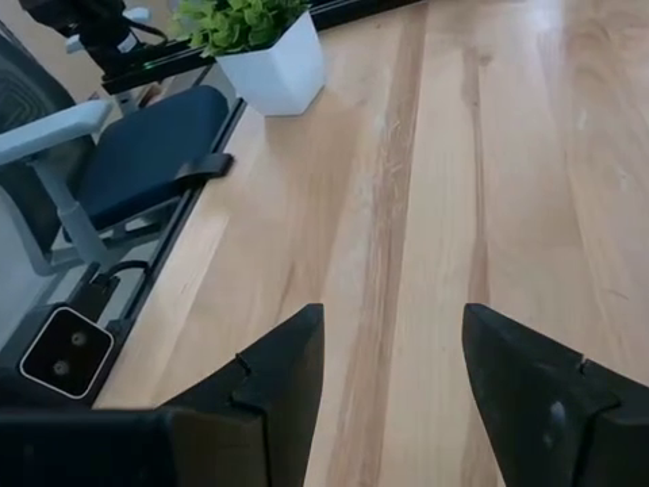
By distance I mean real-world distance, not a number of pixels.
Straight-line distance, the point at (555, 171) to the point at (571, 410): 222 mm.
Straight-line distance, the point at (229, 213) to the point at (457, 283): 191 mm.
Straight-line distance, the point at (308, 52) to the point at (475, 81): 148 mm.
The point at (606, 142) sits 246 mm from the camera.
